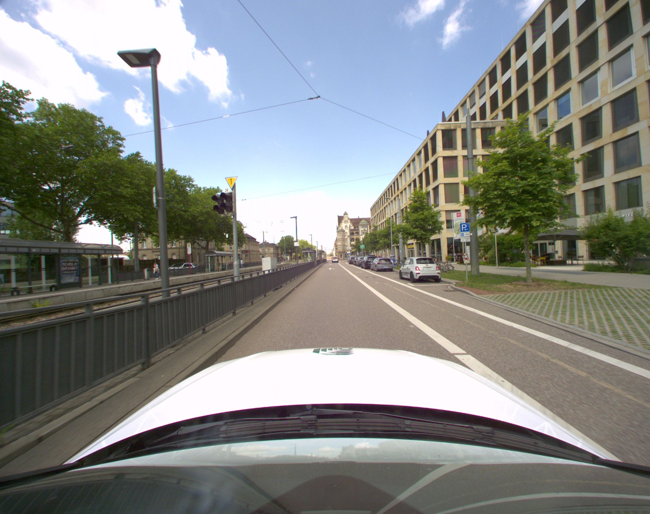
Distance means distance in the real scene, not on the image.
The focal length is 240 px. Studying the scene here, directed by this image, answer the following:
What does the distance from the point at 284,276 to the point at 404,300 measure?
21.1 feet

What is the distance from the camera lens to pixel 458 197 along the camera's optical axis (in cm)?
3355

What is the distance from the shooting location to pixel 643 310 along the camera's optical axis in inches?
233

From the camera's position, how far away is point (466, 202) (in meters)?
12.1

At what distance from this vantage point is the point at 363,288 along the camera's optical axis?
11.9 m

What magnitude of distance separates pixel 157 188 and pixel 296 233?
15.2 metres

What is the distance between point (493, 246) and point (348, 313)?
79.4ft

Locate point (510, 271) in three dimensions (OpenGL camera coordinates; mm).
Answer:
(12863, -1100, -17262)

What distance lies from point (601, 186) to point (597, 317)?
28.5 meters

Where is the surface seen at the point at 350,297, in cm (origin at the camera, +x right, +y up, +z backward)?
(81, -158, -933)

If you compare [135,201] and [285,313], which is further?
[135,201]

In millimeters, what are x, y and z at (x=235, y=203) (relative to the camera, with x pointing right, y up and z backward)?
(-2621, 1431, -6778)

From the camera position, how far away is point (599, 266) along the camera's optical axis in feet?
46.4

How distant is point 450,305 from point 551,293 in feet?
13.4

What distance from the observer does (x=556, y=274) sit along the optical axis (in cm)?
1370

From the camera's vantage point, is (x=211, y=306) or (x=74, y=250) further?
(x=74, y=250)

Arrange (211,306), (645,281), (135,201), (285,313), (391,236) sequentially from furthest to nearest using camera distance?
(391,236) → (135,201) → (645,281) → (285,313) → (211,306)

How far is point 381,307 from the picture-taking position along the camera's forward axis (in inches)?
290

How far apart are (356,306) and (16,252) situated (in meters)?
17.1

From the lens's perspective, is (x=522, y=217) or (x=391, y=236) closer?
(x=522, y=217)

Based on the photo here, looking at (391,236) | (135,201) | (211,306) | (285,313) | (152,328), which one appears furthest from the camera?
(391,236)

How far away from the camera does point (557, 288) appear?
31.6 ft

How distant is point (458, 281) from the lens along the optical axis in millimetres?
13612
